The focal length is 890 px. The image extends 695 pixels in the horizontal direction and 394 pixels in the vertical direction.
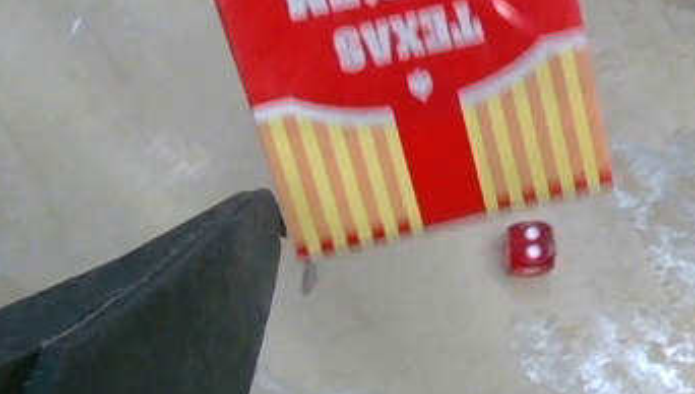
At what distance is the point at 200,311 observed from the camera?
0.393 ft

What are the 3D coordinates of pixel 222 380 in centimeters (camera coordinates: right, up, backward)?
(-1.6, -2.5, -12.9)

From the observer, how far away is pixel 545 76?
6.39 inches

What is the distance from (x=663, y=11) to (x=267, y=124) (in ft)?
0.888

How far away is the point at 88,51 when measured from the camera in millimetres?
389

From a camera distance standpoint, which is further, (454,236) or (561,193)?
(454,236)

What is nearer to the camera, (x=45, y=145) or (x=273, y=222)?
(x=273, y=222)

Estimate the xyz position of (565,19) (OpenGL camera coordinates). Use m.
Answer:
(0.040, 0.033, -0.158)

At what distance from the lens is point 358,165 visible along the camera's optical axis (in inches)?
6.76

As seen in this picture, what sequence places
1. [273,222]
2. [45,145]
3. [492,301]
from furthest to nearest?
[45,145] → [492,301] → [273,222]

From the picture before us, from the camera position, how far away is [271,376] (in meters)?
0.341

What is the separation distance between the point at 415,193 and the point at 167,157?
0.706 feet

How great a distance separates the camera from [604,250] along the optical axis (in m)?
0.347

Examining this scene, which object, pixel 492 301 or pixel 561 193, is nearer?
pixel 561 193

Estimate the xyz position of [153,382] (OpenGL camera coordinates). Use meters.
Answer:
(-0.021, -0.020, -0.107)

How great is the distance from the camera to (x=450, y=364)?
13.28 inches

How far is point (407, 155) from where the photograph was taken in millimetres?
170

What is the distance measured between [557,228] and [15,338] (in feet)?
0.926

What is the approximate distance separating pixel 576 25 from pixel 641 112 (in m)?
0.222

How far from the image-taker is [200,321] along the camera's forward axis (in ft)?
0.393

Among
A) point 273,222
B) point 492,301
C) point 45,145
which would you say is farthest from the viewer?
point 45,145
